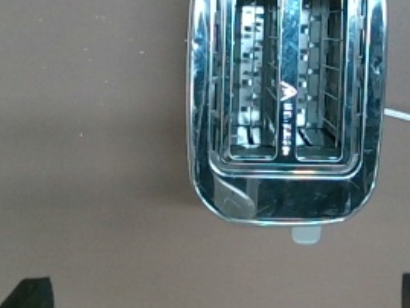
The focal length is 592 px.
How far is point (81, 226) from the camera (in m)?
0.637
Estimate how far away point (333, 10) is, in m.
0.475
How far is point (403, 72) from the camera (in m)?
0.646
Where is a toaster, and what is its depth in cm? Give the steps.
Pixel: (287, 71)
Opposite edges: (188, 66), (385, 66)
Apparent size = 385 − 188 = 197 px
True size ≈ 15.3 cm
Depth = focal length × true size / apparent size = 592 × 15.3 / 197 = 46.0 cm
